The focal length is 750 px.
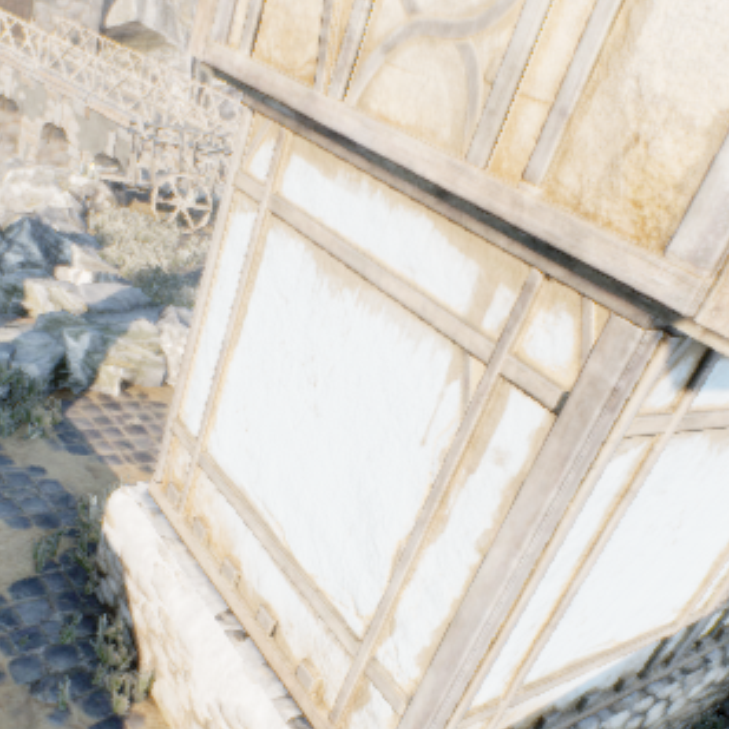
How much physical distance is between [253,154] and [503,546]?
112 inches

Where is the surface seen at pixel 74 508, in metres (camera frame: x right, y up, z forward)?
(-2.67, -1.36, 6.79)

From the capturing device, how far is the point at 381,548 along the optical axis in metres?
3.82

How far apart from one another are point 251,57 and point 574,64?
2181 millimetres

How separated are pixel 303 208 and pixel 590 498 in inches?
88.5

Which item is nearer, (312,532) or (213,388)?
(312,532)

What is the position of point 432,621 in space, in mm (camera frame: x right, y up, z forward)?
(329, -1263, 3540)

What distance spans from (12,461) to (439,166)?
5635 mm

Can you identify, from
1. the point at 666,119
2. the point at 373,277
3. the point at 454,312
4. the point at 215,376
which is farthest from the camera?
the point at 215,376

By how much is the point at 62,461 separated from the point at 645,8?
652 centimetres

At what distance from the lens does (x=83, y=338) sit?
886cm

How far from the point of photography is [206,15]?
15.6 feet

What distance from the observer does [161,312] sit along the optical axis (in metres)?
10.5

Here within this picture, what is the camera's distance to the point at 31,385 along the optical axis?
8.10 meters

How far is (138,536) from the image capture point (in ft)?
17.6

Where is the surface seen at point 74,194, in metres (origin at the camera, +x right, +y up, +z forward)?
(-5.46, 3.07, 14.58)

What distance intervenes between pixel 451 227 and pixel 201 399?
2.42 metres

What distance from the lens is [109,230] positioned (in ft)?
45.8

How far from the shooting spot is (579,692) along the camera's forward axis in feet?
15.5

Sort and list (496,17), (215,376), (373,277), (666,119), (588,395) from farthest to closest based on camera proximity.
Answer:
(215,376) → (373,277) → (496,17) → (588,395) → (666,119)

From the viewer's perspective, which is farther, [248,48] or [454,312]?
[248,48]

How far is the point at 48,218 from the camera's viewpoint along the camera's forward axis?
12.8 metres

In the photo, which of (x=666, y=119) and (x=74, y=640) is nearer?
(x=666, y=119)
